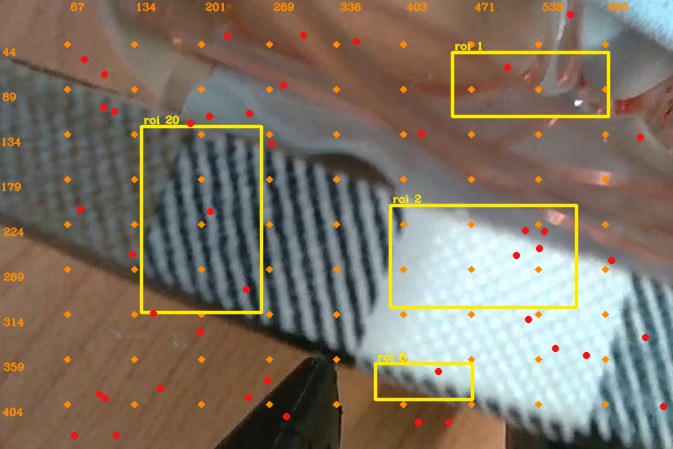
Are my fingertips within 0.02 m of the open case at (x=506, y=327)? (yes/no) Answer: no
